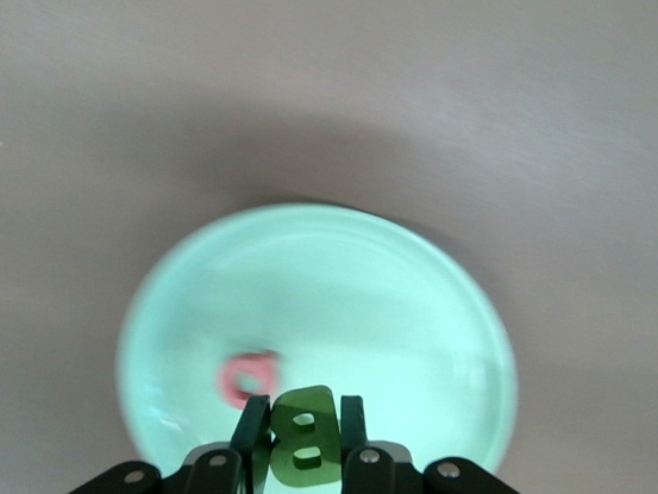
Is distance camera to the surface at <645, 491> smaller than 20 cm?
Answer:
no
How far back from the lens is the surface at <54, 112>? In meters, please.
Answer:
0.236 m
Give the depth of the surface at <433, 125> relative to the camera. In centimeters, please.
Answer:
22.0 cm
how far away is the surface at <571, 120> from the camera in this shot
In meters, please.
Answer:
0.214 m
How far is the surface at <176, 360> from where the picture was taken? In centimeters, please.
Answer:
24.8 cm
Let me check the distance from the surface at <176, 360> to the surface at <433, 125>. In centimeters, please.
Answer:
18.0 cm
